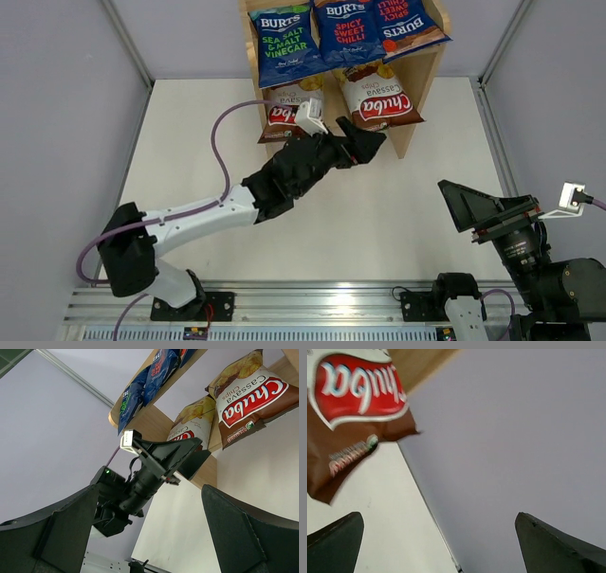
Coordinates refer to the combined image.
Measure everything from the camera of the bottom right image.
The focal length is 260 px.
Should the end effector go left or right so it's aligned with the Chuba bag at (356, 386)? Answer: Left.
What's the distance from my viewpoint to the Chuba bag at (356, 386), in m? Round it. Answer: 0.20 meters.
